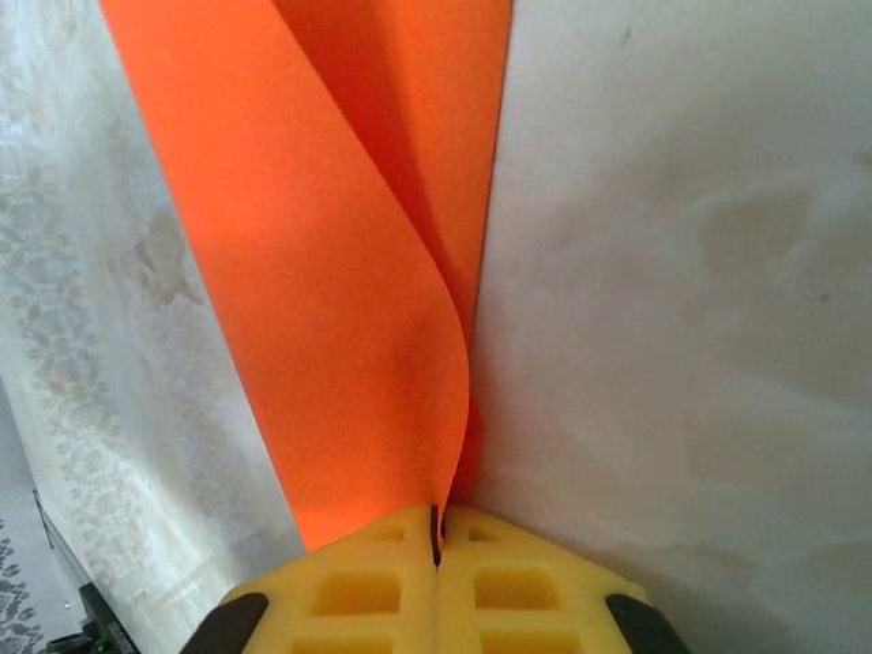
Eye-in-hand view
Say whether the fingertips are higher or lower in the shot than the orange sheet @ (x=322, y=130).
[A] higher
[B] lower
B
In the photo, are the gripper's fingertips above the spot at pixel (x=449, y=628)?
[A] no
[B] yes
B
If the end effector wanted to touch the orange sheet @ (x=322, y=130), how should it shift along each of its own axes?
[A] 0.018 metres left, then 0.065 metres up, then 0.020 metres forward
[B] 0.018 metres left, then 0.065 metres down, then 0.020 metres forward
A
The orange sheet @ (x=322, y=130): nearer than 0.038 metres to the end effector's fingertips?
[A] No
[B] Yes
A
